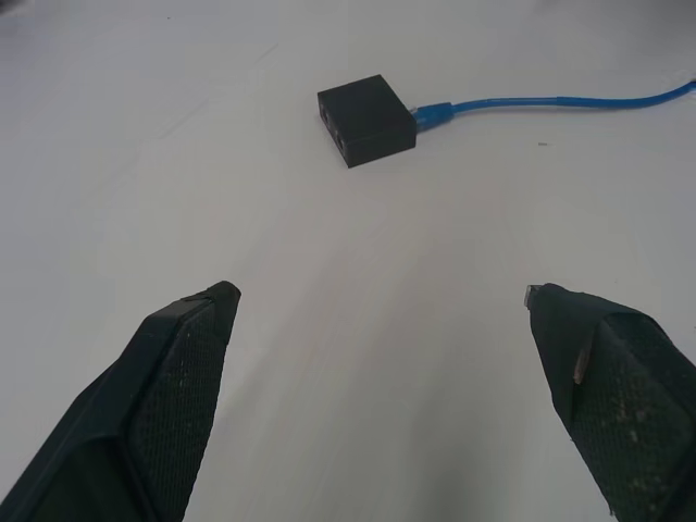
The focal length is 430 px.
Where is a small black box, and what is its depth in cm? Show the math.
Position in the image: (371, 125)
Endpoints: (329, 132), (404, 107)
Size in pixels = √((404 - 329)² + (132 - 107)²) = 79 px
True size ≈ 4.6 cm
Depth = focal length · true size / size in pixels = 430 · 4.6 / 79 = 25.0 cm
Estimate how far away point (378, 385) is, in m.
0.17
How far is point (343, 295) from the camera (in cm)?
20.0
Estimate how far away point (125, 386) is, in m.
0.06
